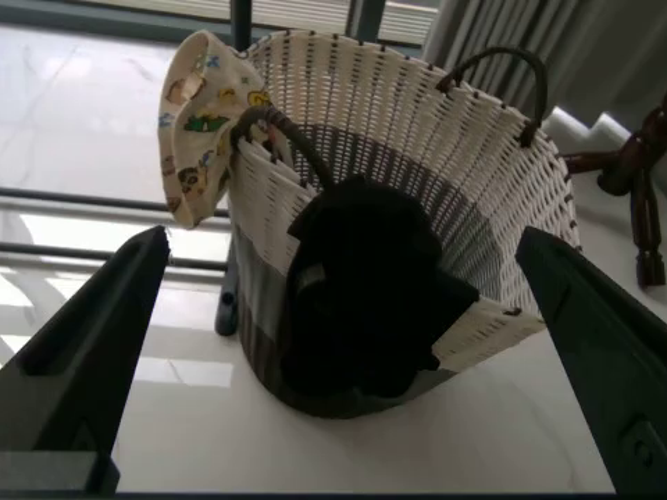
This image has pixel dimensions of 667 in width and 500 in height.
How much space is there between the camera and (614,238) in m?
1.157

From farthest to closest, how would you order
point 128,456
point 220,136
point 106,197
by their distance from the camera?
point 106,197 → point 128,456 → point 220,136

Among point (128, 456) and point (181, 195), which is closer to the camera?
point (181, 195)

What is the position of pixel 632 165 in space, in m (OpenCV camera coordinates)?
(0.689, -0.194, 1.070)

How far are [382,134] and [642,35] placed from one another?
0.989m

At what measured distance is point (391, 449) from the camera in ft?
2.417

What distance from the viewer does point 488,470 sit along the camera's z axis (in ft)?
2.460

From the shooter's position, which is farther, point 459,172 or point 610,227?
point 610,227

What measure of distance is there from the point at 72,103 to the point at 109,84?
0.404 ft

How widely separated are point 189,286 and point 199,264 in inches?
1.92

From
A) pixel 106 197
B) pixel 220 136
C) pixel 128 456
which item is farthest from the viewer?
pixel 106 197

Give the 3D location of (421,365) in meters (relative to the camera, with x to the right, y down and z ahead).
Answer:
(0.086, 0.113, 0.445)

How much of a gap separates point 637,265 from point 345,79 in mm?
833

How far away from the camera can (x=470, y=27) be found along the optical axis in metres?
1.190

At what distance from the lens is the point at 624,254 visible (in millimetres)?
1123

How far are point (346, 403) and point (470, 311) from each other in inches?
13.43

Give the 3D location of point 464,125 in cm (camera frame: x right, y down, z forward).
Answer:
(18.2, -17.3, 63.6)

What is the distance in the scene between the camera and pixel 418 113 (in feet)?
2.207

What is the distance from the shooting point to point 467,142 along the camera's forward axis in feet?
2.116

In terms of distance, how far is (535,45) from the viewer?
120.4 centimetres

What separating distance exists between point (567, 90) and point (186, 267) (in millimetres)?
1215

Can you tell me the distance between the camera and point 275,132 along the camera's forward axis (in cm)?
47.0

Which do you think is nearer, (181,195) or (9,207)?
(181,195)
